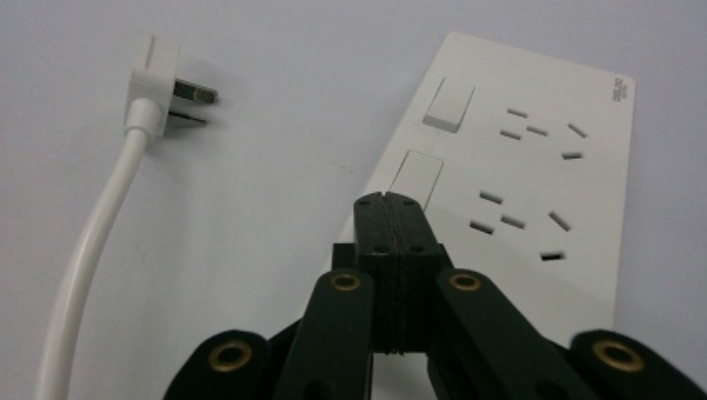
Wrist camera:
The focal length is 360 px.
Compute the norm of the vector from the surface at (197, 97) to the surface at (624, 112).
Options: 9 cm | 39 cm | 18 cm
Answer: 18 cm
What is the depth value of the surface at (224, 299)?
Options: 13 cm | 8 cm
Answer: 13 cm
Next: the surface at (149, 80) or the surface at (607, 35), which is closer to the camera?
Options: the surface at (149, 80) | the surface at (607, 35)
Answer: the surface at (149, 80)
